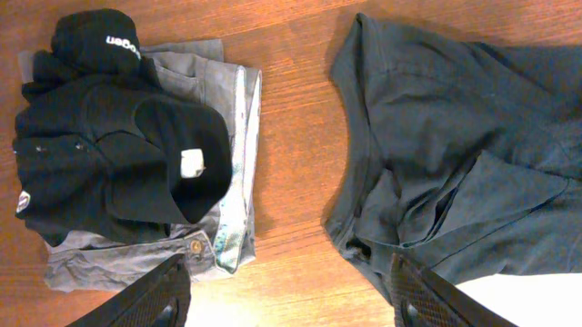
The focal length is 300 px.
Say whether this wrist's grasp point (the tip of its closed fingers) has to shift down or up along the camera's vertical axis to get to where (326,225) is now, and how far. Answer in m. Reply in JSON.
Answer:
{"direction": "down", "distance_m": 0.040}

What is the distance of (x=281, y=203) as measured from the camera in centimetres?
35.8

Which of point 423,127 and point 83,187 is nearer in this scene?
point 83,187

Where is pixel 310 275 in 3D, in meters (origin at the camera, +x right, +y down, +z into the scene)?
(0.022, 0.135, 0.357)

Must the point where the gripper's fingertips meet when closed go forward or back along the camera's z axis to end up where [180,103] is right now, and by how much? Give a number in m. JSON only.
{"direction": "forward", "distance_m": 0.174}

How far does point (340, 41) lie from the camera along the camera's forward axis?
0.35 metres

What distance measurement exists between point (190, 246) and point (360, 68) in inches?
10.69

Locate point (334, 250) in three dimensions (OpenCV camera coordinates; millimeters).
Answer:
(51, 103, 354)

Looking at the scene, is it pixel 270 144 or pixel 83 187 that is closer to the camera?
pixel 83 187

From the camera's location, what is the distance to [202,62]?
0.989 ft

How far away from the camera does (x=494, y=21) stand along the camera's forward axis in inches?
13.12

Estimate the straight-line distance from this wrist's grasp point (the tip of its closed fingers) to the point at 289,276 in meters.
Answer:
0.28

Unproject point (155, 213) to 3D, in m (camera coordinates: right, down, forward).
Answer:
(-0.124, 0.045, 0.269)

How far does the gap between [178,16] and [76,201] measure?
0.24 metres

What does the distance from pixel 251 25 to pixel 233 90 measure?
104 millimetres

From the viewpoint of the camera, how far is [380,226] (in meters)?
0.33

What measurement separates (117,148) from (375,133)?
0.27m

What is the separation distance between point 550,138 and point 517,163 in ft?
0.18

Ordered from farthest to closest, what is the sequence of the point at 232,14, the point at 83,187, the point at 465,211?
the point at 232,14, the point at 465,211, the point at 83,187

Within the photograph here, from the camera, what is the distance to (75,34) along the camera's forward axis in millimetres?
279

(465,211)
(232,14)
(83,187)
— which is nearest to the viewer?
(83,187)

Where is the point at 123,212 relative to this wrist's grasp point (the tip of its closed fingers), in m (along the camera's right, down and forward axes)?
(-0.154, 0.010, 0.175)

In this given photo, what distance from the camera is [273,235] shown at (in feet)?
1.18

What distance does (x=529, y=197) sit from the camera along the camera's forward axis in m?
0.32

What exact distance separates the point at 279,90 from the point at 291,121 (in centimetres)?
4.0

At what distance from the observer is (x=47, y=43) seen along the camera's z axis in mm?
375

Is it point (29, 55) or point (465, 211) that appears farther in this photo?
point (29, 55)
